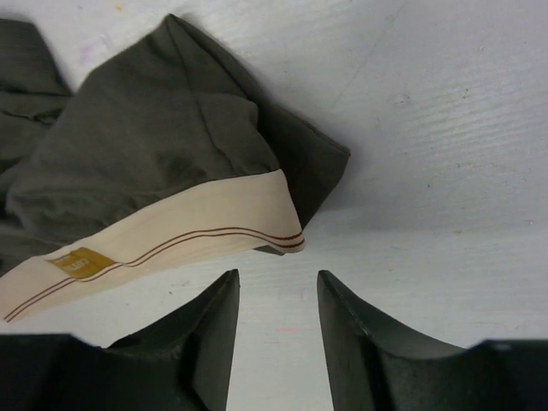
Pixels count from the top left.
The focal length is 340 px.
What's the distance from my viewpoint to the point at x=438, y=333, in centimetres? Round it.
About 19 cm
which one is more distant the point at x=118, y=243 or the point at x=326, y=75
The point at x=118, y=243
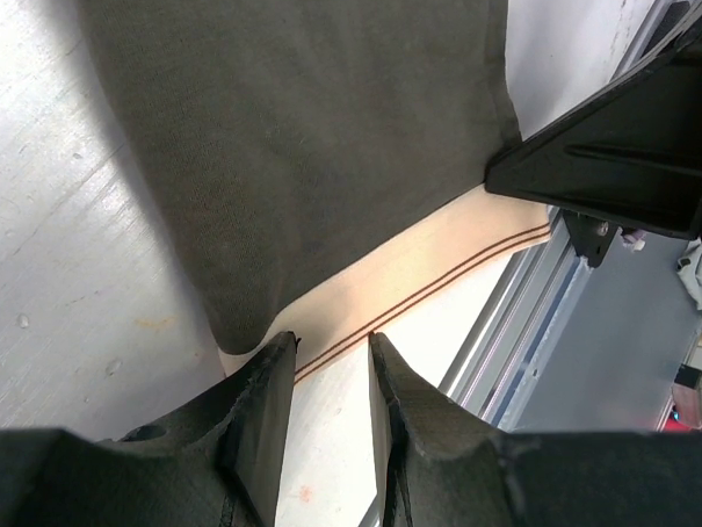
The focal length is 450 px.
What's the distance from my viewpoint to the point at x=221, y=300, in centimetres? Round it.
About 13 cm
which one is more distant the point at x=566, y=35 or the point at x=297, y=460
The point at x=566, y=35
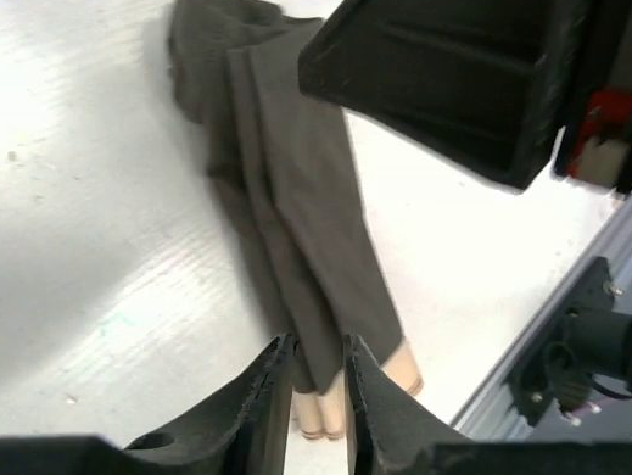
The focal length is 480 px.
What's the distance from my viewpoint to the point at x=542, y=188, in centimetres? Round it.
About 43 cm
which one is more distant the point at x=513, y=55 or the point at x=445, y=447
The point at x=513, y=55
